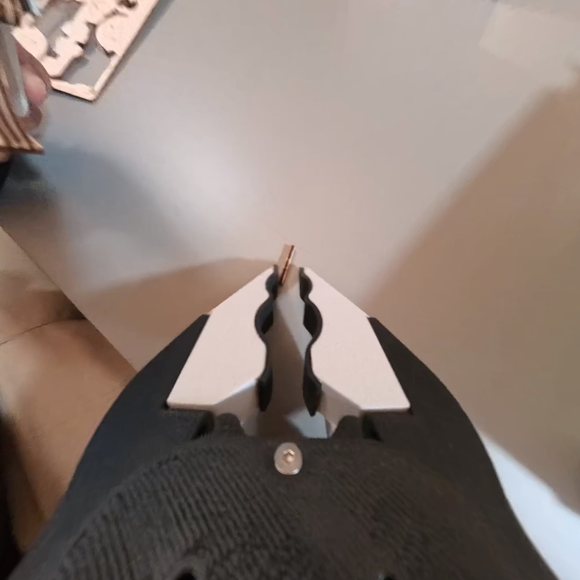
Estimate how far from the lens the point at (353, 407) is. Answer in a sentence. The camera is separated from the point at (353, 407) by 0.064m.
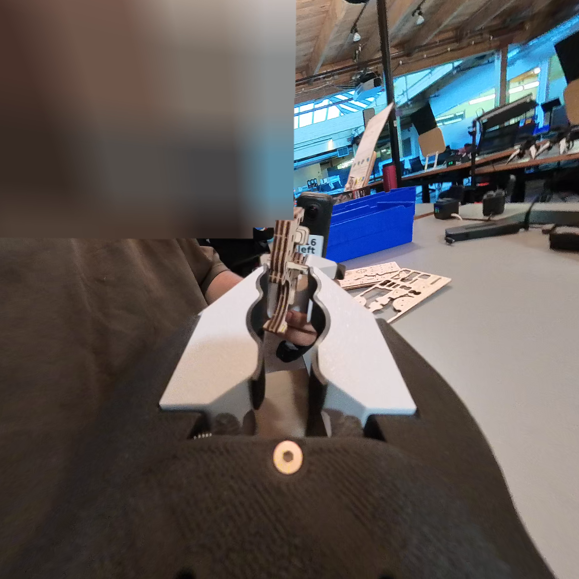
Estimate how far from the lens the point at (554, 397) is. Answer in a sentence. The camera is separated from the point at (554, 397) by 0.193m.
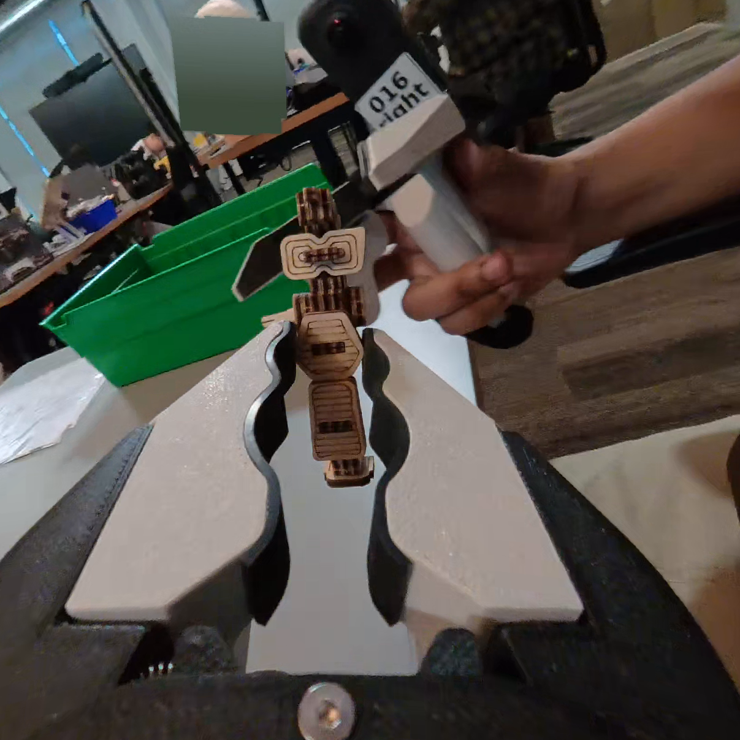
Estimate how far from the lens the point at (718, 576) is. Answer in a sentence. The camera is separated from the point at (718, 576) by 0.229m.
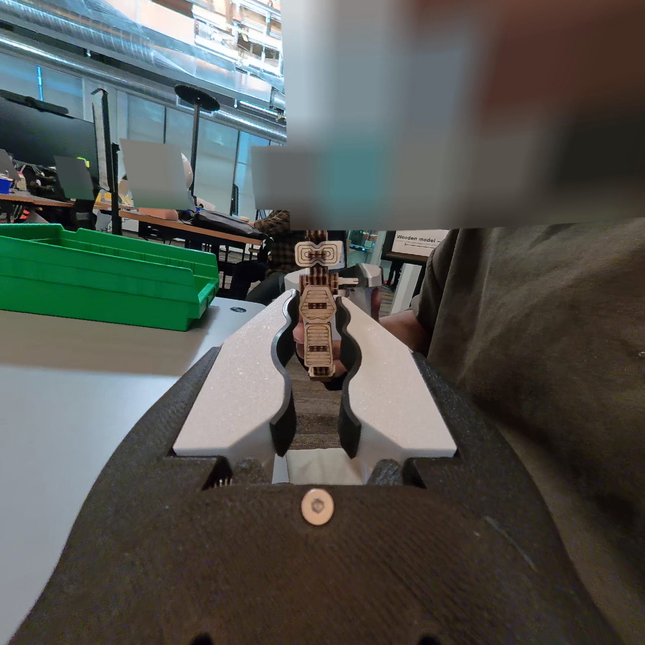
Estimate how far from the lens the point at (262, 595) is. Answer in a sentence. The camera is separated from the point at (262, 595) by 0.040m.
